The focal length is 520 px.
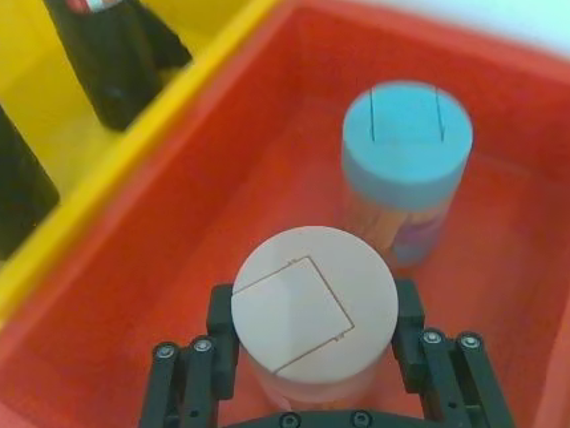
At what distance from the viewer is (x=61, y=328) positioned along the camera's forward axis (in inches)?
7.85

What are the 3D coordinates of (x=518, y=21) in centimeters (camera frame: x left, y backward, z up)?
(-11.5, -25.2, 9.5)

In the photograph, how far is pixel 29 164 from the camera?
242 millimetres

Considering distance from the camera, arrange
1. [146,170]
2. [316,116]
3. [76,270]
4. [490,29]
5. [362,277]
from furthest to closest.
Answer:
[316,116], [490,29], [146,170], [76,270], [362,277]

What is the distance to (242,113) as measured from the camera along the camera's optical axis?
0.857ft

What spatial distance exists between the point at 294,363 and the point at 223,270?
0.130m

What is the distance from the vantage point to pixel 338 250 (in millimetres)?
158

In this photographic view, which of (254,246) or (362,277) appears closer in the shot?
(362,277)

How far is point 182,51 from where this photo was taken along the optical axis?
1.013 ft

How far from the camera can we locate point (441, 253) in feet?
0.853

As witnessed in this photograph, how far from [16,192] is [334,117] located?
174 millimetres

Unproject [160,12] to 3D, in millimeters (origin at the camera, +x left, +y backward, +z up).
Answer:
(86, -357, 139)

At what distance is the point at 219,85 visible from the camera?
242 millimetres

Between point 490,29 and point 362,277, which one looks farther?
point 490,29

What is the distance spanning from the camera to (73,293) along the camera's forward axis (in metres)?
0.198

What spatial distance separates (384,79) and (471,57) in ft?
0.161

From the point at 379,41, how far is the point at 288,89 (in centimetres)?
5.9

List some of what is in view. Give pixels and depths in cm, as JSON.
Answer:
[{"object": "pink-lidded jar", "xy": [311, 305], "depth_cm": 15.0}, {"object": "blue-lidded jar", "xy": [404, 145], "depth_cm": 19.6}]
